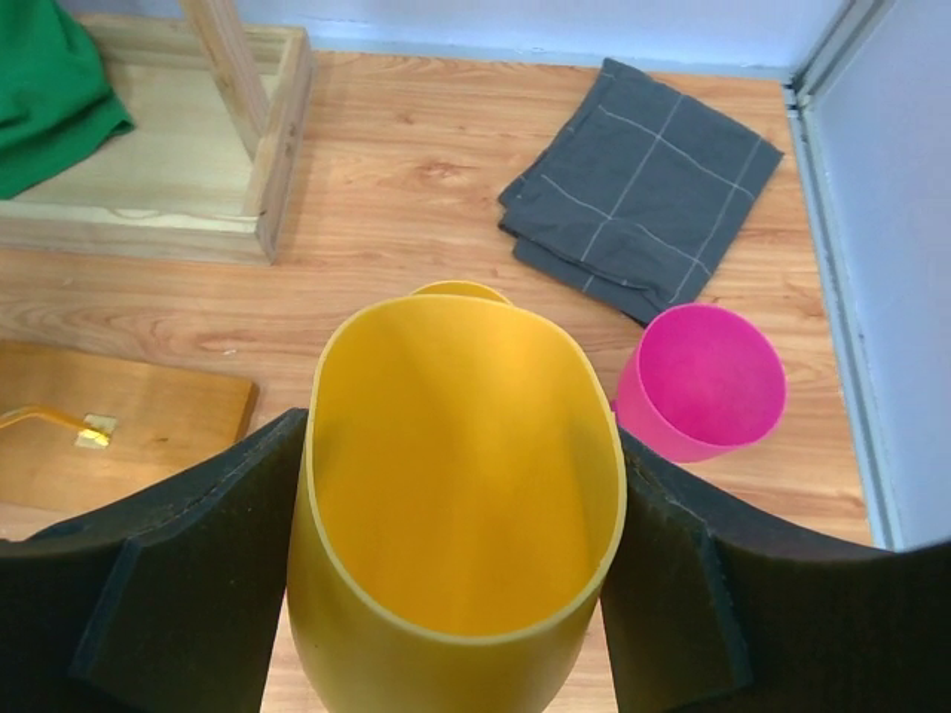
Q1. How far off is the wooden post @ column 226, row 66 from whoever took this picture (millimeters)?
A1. About 432 mm.

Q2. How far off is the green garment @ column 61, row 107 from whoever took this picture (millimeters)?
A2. About 527 mm.

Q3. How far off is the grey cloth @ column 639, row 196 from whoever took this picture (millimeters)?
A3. About 525 mm.

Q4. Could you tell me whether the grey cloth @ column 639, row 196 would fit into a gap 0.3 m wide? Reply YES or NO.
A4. YES.

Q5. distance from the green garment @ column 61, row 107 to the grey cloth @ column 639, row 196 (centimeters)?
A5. About 53.8 cm.

